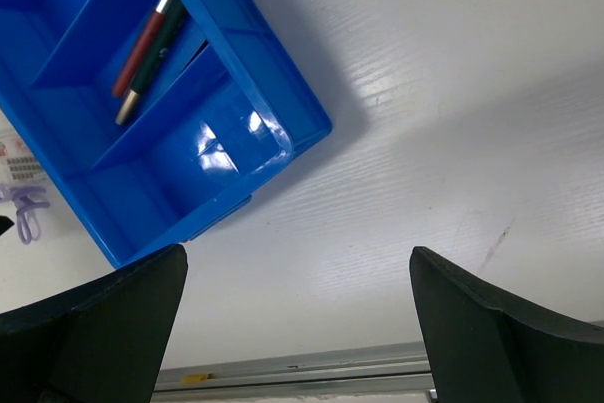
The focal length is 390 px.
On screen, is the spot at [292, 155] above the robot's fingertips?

Yes

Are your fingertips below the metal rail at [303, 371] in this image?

No

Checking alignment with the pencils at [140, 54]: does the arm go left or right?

left

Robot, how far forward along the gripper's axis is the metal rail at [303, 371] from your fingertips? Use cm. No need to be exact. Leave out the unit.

4

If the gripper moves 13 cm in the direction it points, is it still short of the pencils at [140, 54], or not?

Yes

